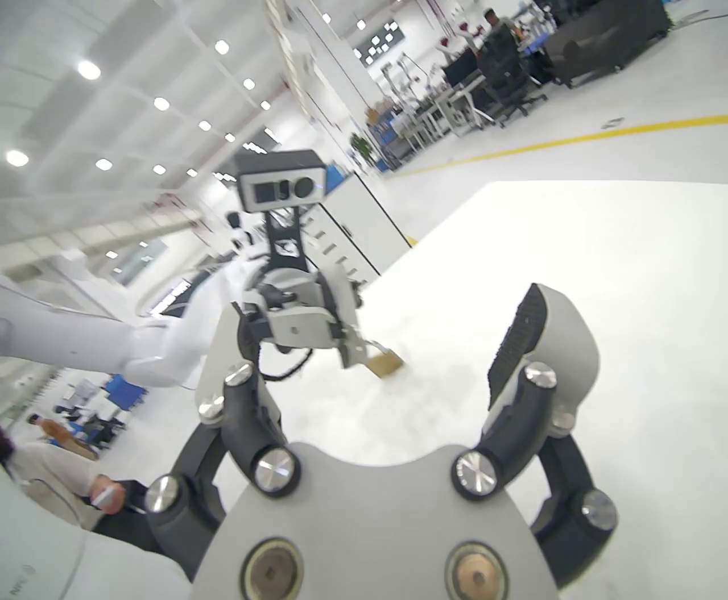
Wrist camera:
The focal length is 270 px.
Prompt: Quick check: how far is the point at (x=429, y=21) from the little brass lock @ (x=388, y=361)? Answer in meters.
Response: 7.527 meters

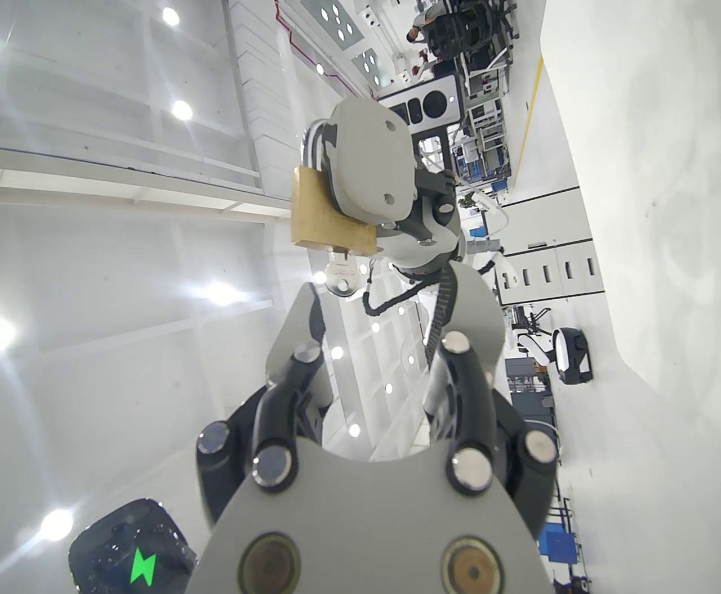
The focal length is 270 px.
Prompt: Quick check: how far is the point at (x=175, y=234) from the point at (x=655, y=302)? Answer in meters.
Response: 4.150 meters

